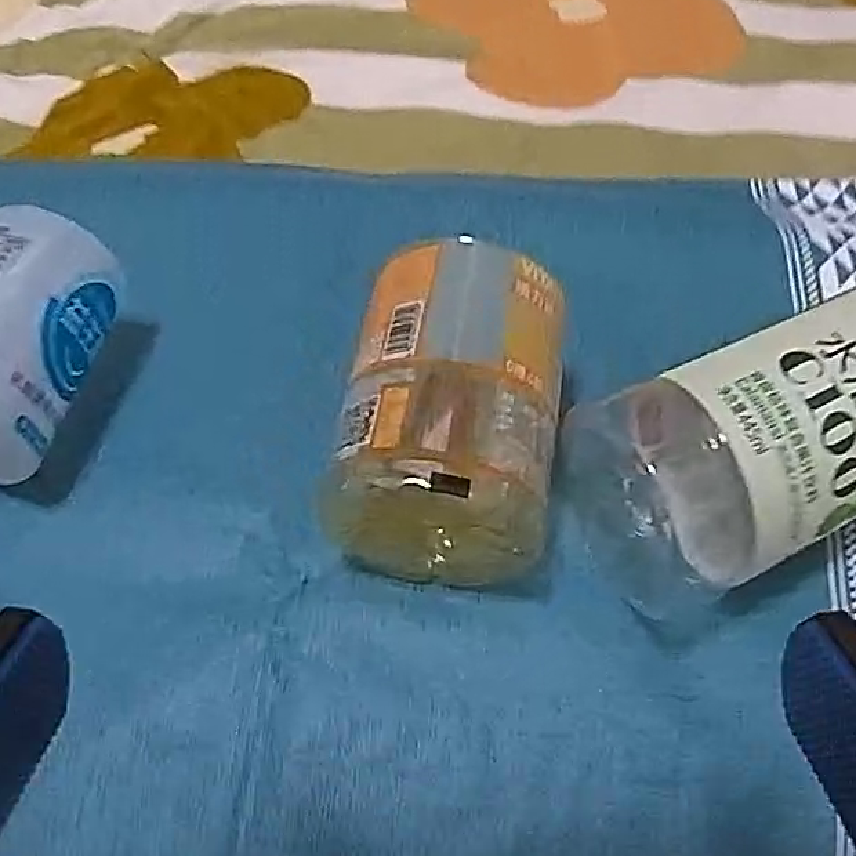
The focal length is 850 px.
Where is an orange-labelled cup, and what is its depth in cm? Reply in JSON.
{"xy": [453, 406], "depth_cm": 20.5}
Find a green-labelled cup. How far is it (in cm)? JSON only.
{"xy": [777, 461], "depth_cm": 19.2}
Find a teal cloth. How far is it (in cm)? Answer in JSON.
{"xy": [419, 820], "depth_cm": 20.4}
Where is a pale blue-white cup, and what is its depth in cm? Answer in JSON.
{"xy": [11, 358], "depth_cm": 23.0}
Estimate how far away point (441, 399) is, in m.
0.21
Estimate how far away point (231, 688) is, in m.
0.23
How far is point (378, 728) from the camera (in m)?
0.22
